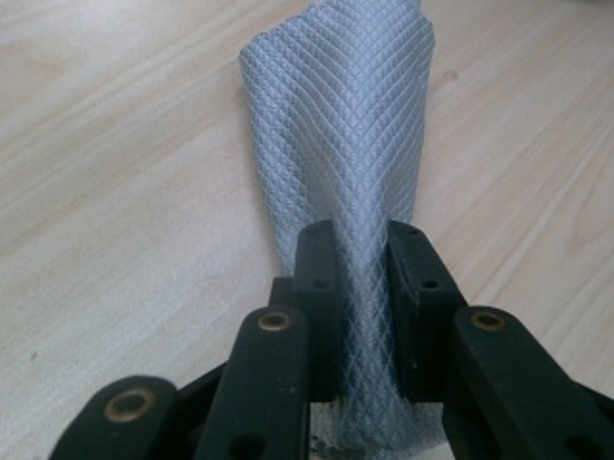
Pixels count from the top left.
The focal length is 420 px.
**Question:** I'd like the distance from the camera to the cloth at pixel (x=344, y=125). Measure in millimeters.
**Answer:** 98mm

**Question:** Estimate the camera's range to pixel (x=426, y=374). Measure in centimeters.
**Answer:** 7.5cm

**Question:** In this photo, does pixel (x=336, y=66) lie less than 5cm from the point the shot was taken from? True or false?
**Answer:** False

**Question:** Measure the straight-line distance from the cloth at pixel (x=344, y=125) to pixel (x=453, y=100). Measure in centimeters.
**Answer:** 9.0cm

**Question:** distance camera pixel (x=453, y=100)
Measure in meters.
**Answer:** 0.167m

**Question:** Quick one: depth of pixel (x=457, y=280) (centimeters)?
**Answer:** 13.8cm

